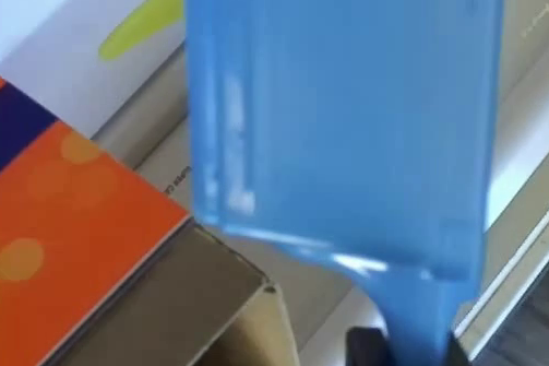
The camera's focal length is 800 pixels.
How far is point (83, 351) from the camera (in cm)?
23.5
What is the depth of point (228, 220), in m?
0.149
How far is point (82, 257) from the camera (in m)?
0.249
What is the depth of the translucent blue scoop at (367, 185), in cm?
14.4
